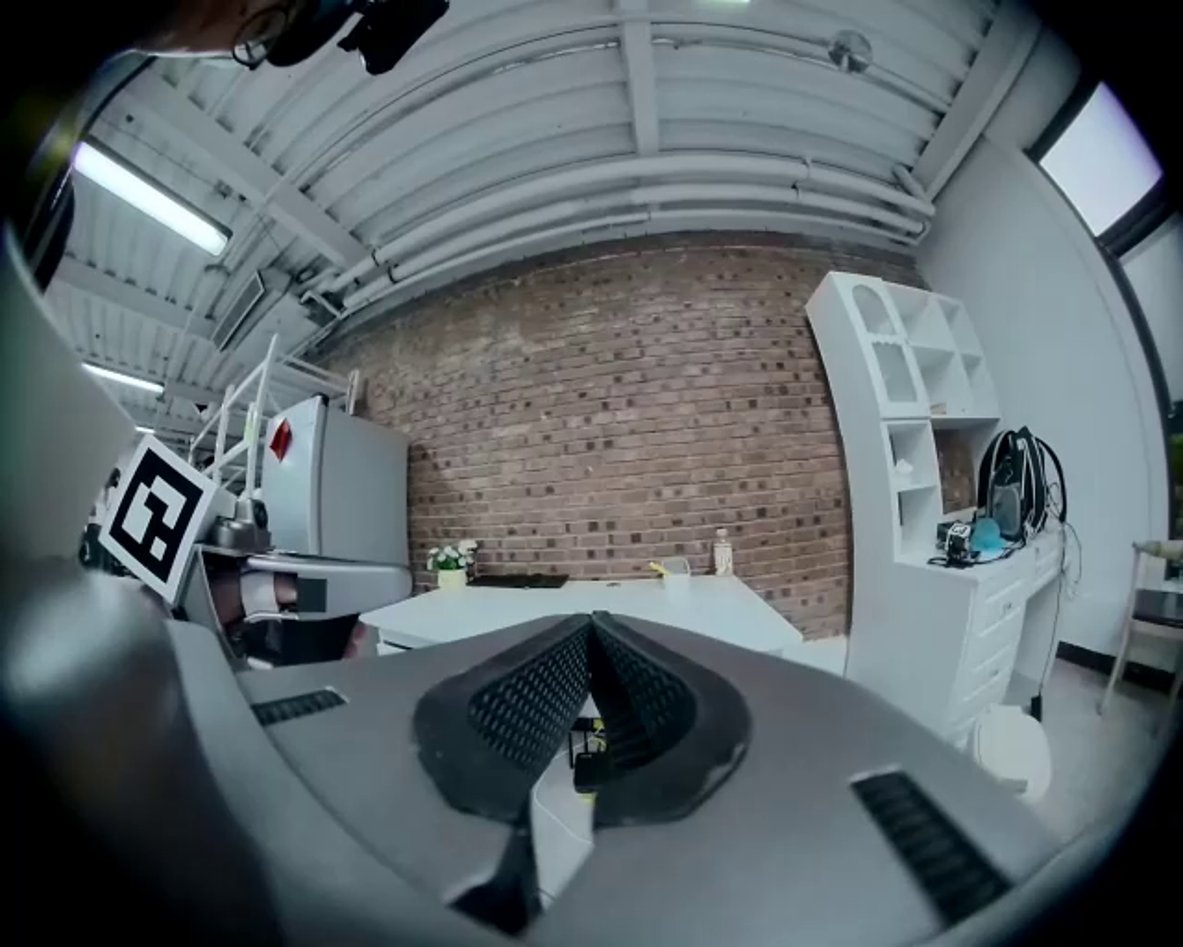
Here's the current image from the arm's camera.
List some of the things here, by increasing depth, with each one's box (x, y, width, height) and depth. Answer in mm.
clear plastic bottle: [713, 527, 21, 48], 952 mm
potted plant: [427, 546, 46, 42], 1059 mm

